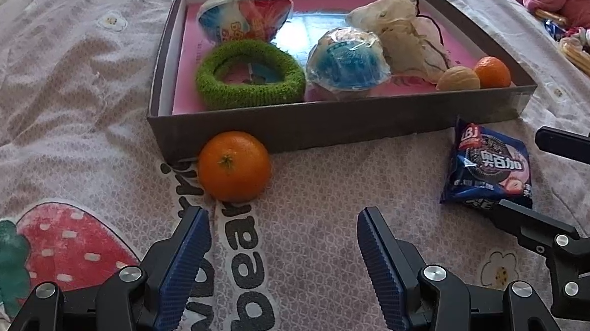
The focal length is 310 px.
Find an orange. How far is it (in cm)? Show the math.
Pixel: (233, 165)
Edge pixels: (196, 167), (271, 167)
Apparent span = 271 - 196 = 75 px
Actual span ≈ 3.9 cm
Depth = focal length · actual span / apparent span = 310 · 3.9 / 75 = 16.1 cm
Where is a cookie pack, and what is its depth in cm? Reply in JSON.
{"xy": [487, 167], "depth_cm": 15.2}
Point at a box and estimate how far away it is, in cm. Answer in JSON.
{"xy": [331, 125], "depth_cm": 18.1}
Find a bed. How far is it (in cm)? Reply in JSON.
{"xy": [40, 69], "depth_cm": 22.0}
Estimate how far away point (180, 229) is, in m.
0.098
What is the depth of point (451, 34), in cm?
30.7
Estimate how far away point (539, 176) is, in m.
0.177
